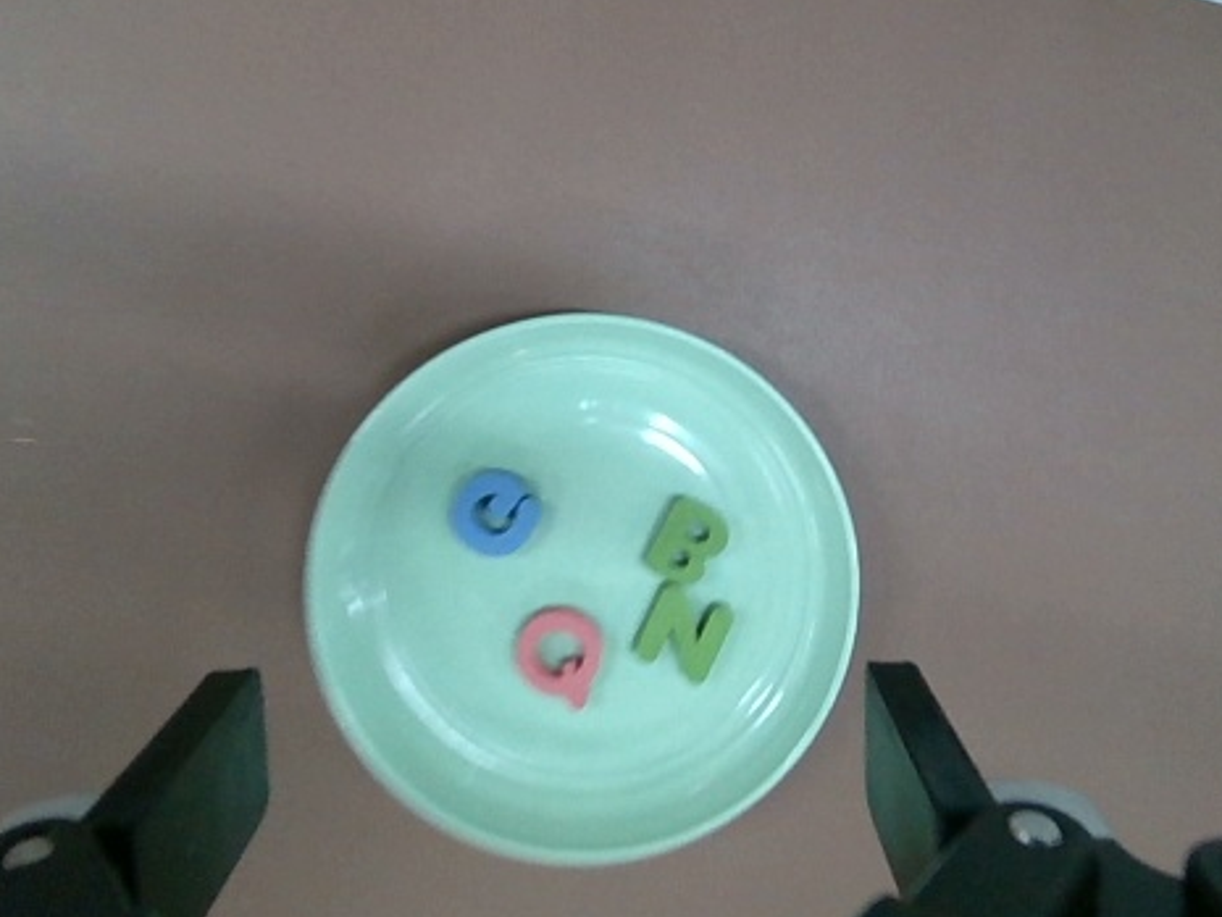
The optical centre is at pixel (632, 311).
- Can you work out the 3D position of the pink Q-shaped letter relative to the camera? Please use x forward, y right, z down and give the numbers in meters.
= (0.385, -0.024, 0.140)
